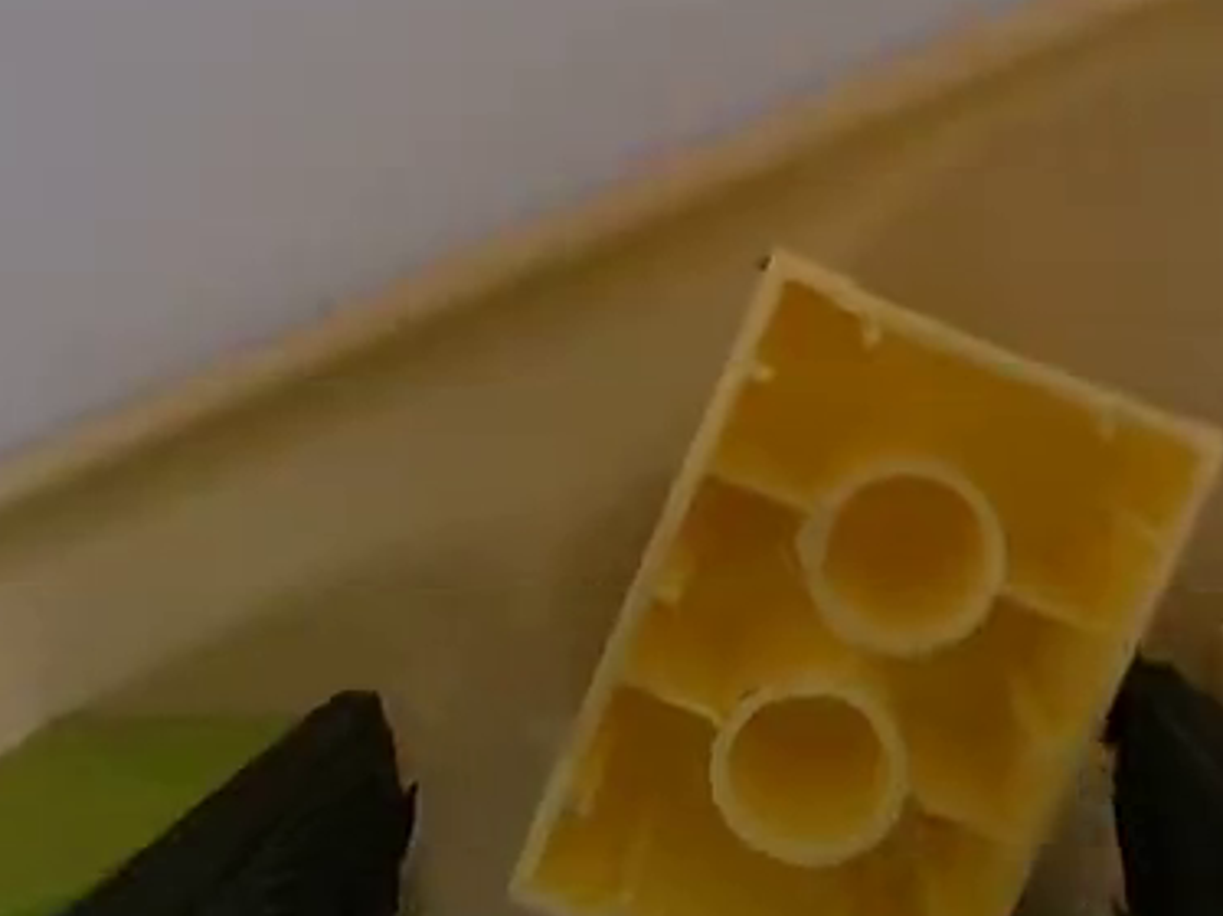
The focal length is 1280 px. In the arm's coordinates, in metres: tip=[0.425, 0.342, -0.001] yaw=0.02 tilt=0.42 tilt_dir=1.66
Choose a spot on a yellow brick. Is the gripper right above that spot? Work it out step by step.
Yellow brick: at (874, 646)
Where the gripper would land: (757, 747)
Error right in the image ≈ 0.008 m
Error up in the image ≈ 0.013 m
Image right, in the arm's axes = (cos(yaw), sin(yaw)) = (cos(0.02), sin(0.02)) = (1.000, 0.020)
Image up, in the arm's axes = (-sin(yaw), cos(yaw)) = (-0.020, 1.000)
Move = error right × image right + error up × image up = 0.008 × (1.000, 0.020) + 0.013 × (-0.020, 1.000) = (0.008, 0.013) m
Target = tip + move = (0.425, 0.342) + (0.008, 0.013) = (0.433, 0.355) m
Length of the move = √(0.008² + 0.013²) = 0.015 m
Lined up (within 0.02 m)? 0.015 < 0.02, so yes
